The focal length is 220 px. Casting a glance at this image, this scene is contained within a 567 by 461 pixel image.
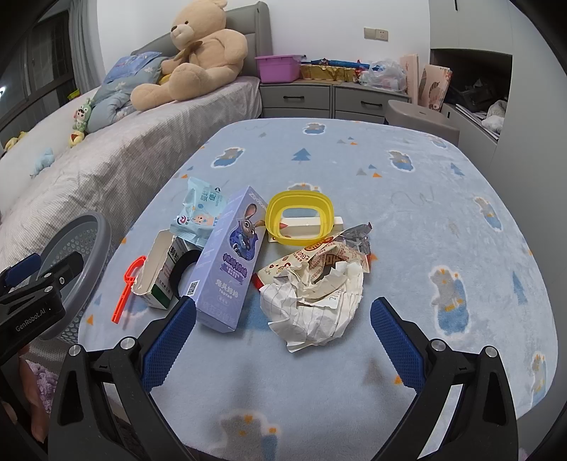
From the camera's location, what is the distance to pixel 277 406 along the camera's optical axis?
0.133m

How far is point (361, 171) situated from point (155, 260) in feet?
1.086

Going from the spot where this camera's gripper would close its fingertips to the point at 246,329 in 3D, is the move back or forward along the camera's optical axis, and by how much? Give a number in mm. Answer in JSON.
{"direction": "forward", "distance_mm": 53}

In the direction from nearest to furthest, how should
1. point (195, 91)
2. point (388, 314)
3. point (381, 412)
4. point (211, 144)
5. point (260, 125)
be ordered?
point (388, 314), point (381, 412), point (211, 144), point (260, 125), point (195, 91)

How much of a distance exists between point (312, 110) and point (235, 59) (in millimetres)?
568

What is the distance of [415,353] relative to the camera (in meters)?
0.063

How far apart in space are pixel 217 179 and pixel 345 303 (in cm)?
29.3

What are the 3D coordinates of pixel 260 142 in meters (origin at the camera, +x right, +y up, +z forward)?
(-0.052, 0.211, 0.448)

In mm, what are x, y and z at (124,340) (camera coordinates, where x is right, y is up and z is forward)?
(-63, -40, 61)

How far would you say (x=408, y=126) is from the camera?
22.52 inches

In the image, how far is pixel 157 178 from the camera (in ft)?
2.070

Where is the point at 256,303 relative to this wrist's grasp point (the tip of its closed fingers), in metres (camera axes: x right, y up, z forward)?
(-0.027, -0.026, 0.070)

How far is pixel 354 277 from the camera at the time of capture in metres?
0.178

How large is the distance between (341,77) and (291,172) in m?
1.269

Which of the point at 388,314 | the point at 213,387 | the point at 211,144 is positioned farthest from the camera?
the point at 211,144

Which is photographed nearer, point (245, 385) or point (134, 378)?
point (134, 378)

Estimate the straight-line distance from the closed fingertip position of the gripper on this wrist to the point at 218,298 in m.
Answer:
0.064

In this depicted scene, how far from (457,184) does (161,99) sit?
1.292m

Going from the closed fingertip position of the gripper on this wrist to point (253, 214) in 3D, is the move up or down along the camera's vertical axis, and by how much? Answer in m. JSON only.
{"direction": "up", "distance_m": 0.062}

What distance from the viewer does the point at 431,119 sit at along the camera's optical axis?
0.559 meters

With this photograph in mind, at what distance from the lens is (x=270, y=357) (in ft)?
0.535

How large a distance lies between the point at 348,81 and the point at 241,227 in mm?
1440

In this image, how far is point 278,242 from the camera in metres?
0.248

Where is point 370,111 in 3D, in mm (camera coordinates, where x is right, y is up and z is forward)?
(518, 751, 1066)

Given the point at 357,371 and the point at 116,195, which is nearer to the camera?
the point at 357,371

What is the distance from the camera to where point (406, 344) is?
0.070 metres

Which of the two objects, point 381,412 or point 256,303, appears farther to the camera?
point 256,303
